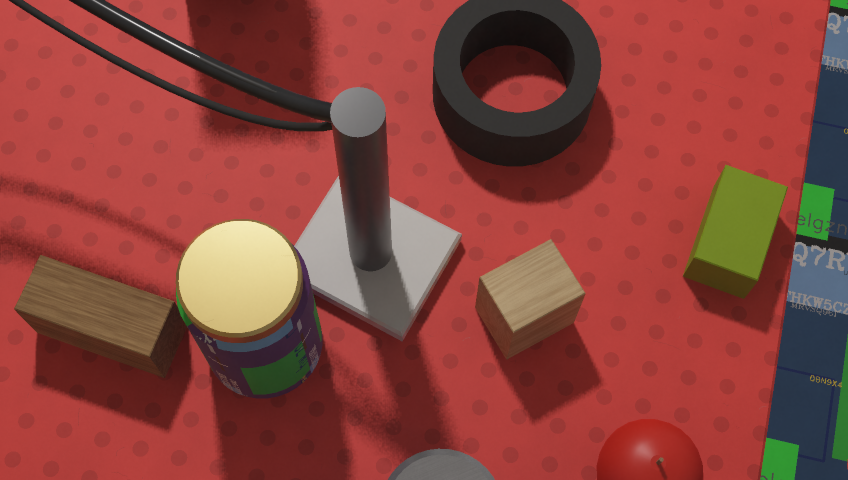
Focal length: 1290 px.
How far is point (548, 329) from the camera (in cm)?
81.4
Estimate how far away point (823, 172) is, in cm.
184.2
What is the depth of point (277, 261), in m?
0.707
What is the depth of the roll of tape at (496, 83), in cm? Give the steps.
Real size ≈ 10.7 cm
Opposite edges: (433, 83), (597, 83)
Apparent size = 597 − 433 = 164 px
Depth = focal length × real size / apparent size = 1290 × 10.7 / 164 = 84.2 cm
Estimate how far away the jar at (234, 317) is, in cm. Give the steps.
Real size ≈ 7.2 cm
Opposite edges: (195, 340), (308, 275)
Apparent size = √((308 − 195)² + (340 − 275)²) = 130 px
Depth = focal length × real size / apparent size = 1290 × 7.2 / 130 = 71.4 cm
